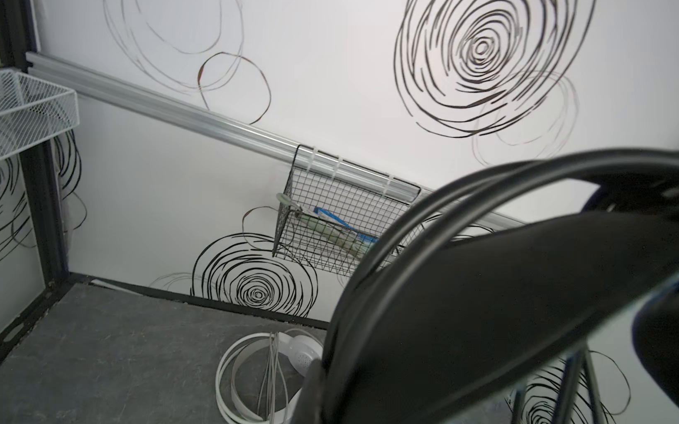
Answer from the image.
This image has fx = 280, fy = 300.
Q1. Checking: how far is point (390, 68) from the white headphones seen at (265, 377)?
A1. They're about 62.0 cm apart.

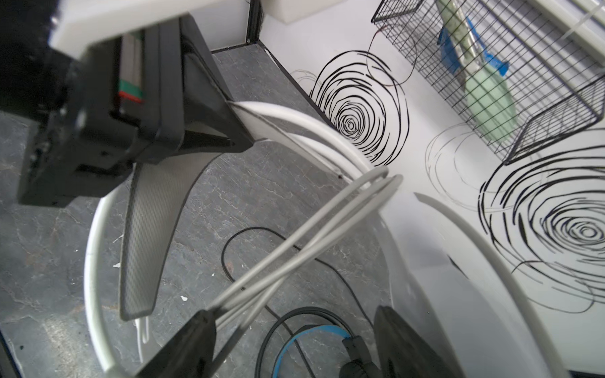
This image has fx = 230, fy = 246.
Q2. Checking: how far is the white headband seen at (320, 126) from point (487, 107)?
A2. They're about 28.1 cm apart.

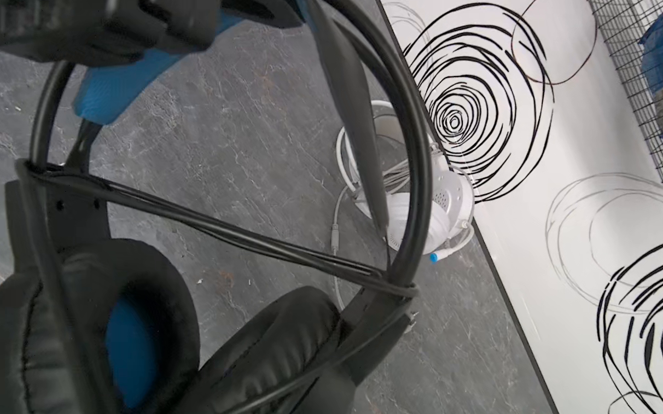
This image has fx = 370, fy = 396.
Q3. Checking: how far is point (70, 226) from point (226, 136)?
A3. They're about 29.7 cm apart.

